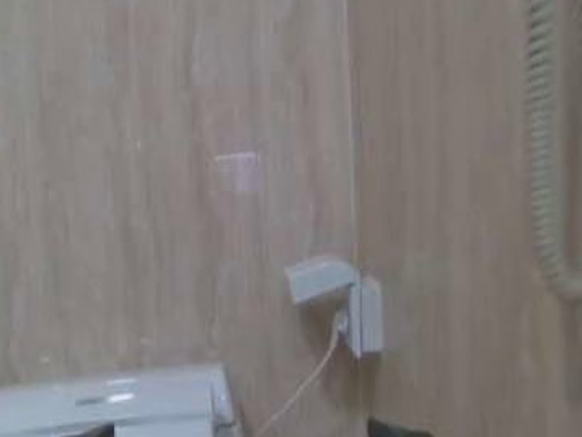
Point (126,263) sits 92 cm from the camera.
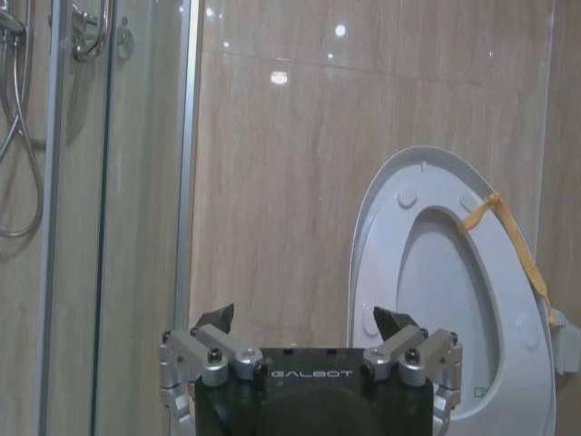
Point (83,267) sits 43 cm from the camera.
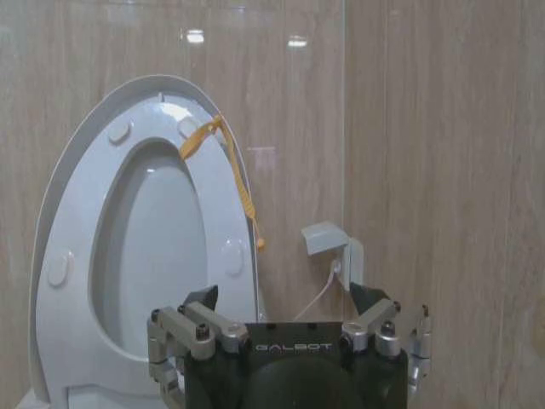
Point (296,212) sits 85 cm from the camera.
